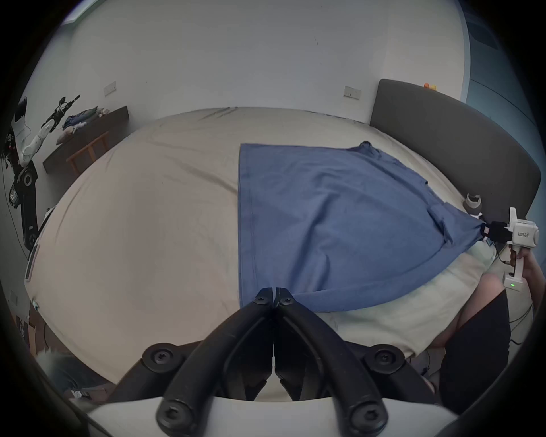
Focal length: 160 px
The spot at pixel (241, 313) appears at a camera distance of 0.08 m.
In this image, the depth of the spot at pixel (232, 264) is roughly 0.21 m.
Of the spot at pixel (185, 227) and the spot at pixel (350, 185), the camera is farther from the spot at pixel (350, 185).
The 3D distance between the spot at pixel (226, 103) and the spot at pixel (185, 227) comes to 1.23 m.
